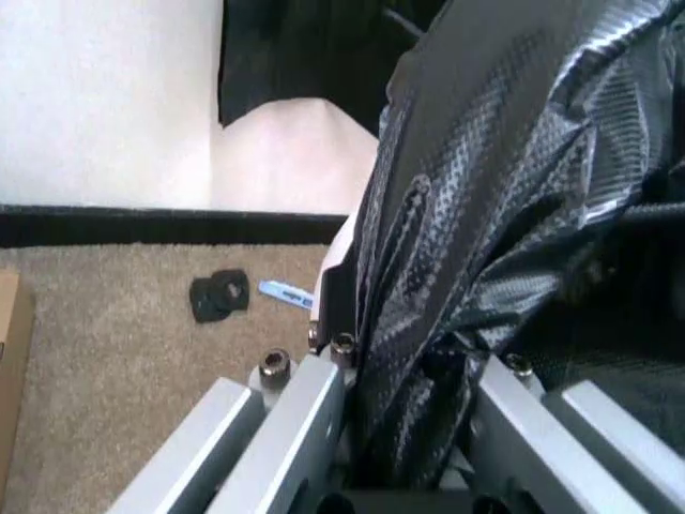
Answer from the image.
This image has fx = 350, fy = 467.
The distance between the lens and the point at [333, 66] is 44.7 cm.
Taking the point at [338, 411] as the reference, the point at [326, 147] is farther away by 45.0 cm.
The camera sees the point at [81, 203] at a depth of 44.6 cm.
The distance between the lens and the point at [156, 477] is 6.1 cm.
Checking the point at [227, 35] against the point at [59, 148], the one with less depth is the point at [227, 35].
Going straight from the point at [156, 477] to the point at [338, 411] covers 4.0 cm.
